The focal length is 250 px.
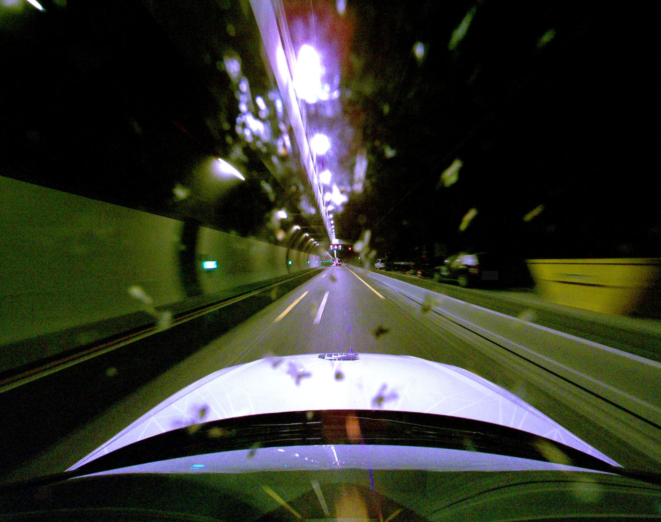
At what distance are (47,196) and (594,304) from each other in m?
13.7

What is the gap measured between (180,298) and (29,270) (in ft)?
14.6

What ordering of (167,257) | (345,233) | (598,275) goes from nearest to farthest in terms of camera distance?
(598,275) < (167,257) < (345,233)

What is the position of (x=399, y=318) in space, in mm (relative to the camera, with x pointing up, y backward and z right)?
(-1537, -6482, 1685)

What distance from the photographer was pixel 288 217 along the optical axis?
71.3ft

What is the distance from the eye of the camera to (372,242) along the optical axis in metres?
59.3

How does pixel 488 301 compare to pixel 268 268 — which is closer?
pixel 488 301

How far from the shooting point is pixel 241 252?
51.7ft

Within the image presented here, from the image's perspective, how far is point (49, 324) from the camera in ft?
16.6

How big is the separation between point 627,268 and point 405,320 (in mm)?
5641

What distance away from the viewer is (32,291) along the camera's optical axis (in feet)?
16.3

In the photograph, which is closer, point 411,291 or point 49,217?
point 49,217

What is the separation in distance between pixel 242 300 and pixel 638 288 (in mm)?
12053

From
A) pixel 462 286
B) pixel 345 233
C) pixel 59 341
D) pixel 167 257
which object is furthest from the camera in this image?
pixel 345 233

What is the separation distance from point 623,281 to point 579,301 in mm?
1410

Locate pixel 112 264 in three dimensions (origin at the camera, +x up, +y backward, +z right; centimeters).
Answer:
(-13, -678, -611)

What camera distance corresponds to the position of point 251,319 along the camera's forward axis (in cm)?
660

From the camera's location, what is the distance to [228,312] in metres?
7.66

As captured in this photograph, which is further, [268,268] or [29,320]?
[268,268]

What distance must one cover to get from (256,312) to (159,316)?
2.52m

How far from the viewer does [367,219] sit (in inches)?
1504

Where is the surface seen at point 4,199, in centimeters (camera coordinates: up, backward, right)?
(108, -453, -605)

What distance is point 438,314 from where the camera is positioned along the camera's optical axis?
6.87 meters
